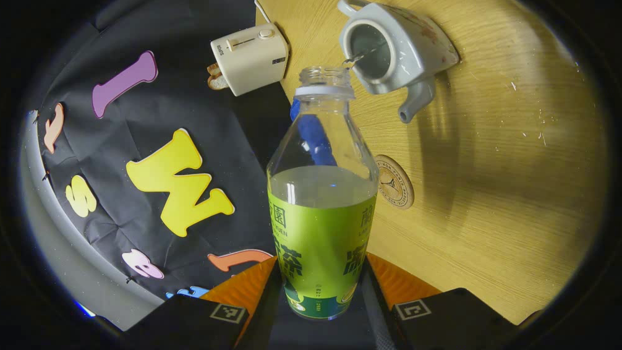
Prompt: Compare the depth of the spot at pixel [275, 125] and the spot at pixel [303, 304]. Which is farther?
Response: The spot at pixel [275, 125].

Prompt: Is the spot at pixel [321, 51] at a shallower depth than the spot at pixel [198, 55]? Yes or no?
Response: Yes.

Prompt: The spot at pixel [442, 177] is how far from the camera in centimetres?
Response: Around 18.6cm.

